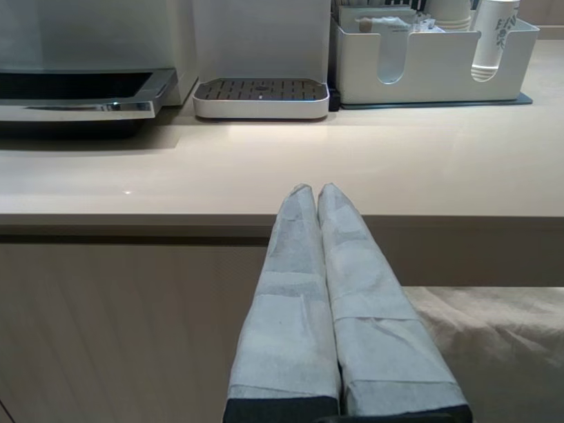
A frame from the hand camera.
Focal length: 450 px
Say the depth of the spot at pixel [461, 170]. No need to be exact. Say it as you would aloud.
Fifty-one centimetres.
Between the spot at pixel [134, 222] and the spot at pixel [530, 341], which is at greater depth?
The spot at pixel [530, 341].
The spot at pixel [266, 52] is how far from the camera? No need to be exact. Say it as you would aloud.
Sixty-six centimetres.
